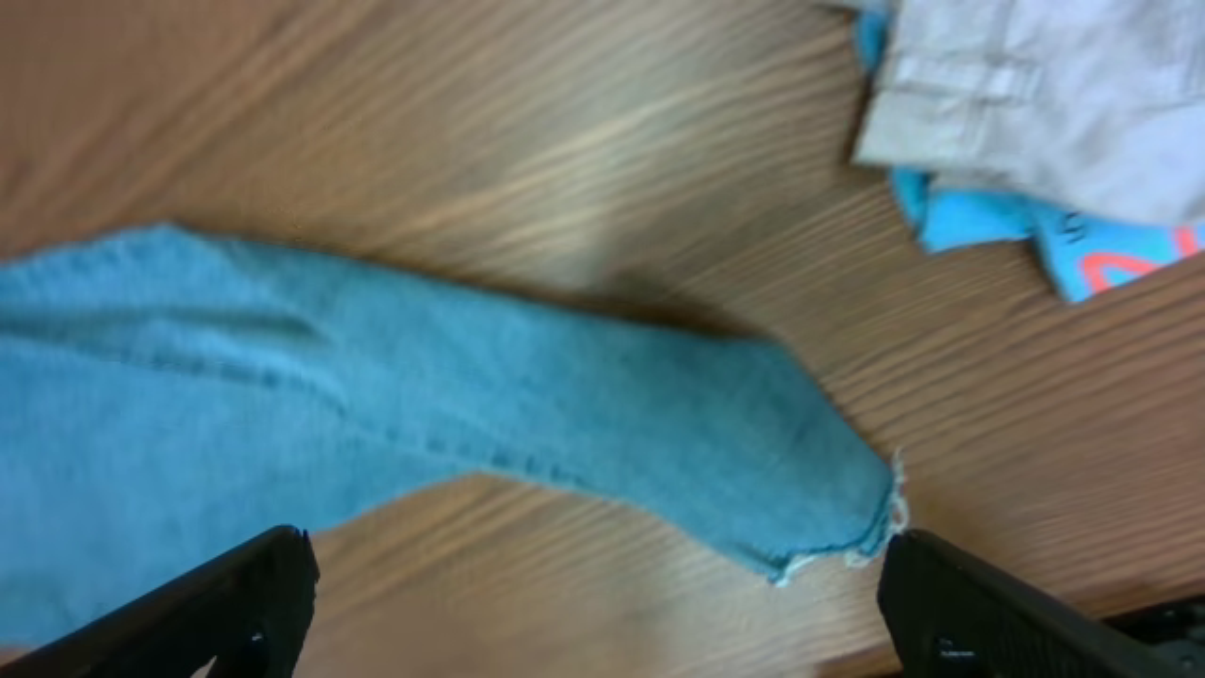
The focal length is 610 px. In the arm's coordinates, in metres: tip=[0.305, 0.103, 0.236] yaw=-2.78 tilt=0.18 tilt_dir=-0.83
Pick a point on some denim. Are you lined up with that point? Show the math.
Denim: pixel (253, 387)
Spot straight below the gripper: (630, 285)
Error right in the picture ≈ -0.227 m
Error up in the picture ≈ -0.067 m
Picture right, in the arm's axes = (cos(yaw), sin(yaw)) = (cos(-2.78), sin(-2.78)) = (-0.935, -0.354)
Picture up, in the arm's axes = (-sin(yaw), cos(yaw)) = (0.354, -0.935)
Move = error right × picture right + error up × picture up = -0.227 × (-0.935, -0.354) + (-0.067) × (0.354, -0.935) = (0.189, 0.143) m
Target = tip + move = (0.305, 0.103) + (0.189, 0.143) = (0.494, 0.246) m
Length of the move = √(0.189² + 0.143²) = 0.237 m
Lined up (within 0.02 m)? 0.237 ≥ 0.02, so no
